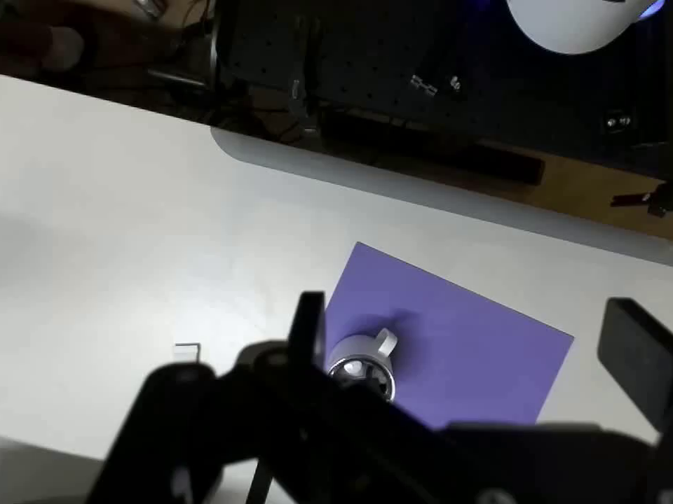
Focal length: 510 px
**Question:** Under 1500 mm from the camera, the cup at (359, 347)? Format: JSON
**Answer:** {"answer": true}

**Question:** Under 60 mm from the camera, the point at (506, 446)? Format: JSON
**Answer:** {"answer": false}

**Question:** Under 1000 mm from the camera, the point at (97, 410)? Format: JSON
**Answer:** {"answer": true}

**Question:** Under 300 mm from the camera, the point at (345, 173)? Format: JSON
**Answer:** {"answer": false}

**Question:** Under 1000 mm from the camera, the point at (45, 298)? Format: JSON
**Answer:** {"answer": true}

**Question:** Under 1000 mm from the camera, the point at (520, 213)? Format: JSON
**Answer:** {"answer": true}

